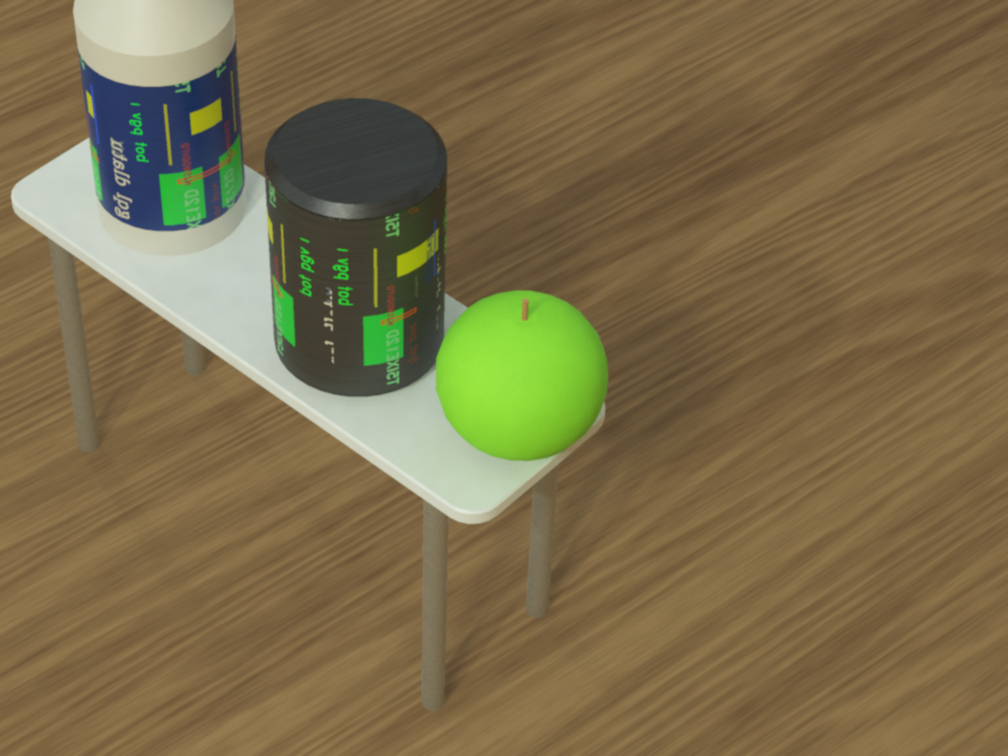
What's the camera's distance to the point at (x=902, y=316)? About 127.9 cm
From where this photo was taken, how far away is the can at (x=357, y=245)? About 93.8 cm
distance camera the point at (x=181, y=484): About 117.9 cm
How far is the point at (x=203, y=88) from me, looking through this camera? About 100.5 cm
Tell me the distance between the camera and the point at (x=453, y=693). About 109.4 cm
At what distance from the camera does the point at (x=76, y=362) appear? About 114.5 cm
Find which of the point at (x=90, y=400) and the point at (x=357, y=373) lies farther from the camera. The point at (x=90, y=400)
